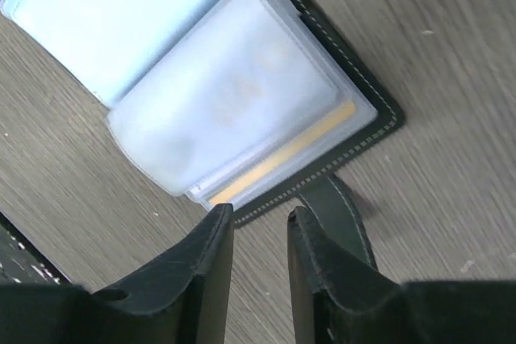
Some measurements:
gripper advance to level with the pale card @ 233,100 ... 47 mm.
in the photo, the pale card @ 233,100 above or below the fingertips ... Above.
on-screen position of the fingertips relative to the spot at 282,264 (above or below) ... Above.
